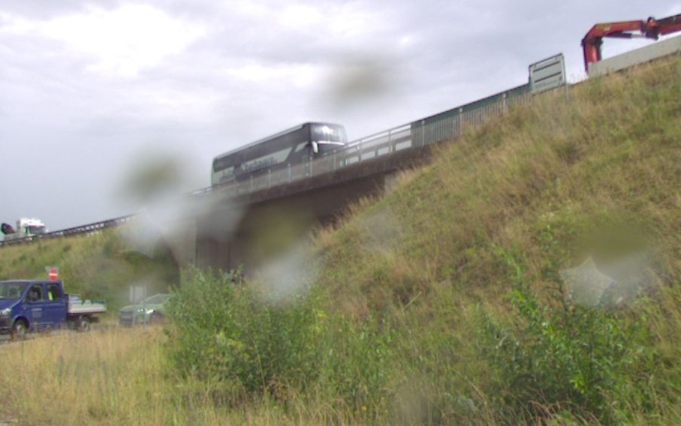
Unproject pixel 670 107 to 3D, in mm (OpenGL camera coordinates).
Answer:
(6133, 1901, -14144)

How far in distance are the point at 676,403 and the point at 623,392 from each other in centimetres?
56

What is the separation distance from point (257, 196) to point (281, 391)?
31.9 meters

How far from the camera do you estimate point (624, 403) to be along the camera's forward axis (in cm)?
683

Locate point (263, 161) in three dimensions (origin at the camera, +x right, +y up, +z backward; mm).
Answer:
(-4631, 2928, -45123)

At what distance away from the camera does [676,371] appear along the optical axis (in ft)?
23.0

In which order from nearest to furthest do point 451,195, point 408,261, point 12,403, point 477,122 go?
1. point 12,403
2. point 408,261
3. point 451,195
4. point 477,122

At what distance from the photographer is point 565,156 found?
14793 millimetres

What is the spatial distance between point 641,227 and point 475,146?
985 centimetres

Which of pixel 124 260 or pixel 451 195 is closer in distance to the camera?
pixel 451 195

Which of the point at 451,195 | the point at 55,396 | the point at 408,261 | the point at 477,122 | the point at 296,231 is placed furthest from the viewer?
the point at 296,231

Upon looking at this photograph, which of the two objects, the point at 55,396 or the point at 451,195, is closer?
the point at 55,396

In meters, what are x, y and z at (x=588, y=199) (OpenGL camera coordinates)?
(4.06, 0.20, -12.35)

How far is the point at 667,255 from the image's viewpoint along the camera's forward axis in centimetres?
946

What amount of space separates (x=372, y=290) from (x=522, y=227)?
2.85m

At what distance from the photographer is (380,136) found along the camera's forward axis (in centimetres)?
3025

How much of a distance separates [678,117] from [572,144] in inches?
83.8

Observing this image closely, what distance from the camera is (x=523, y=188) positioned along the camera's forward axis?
46.0 ft

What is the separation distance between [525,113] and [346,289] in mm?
7495

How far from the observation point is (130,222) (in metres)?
58.2

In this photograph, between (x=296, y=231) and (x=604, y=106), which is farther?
(x=296, y=231)

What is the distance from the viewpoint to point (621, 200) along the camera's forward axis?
38.6 ft

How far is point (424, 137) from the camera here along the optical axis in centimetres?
2807
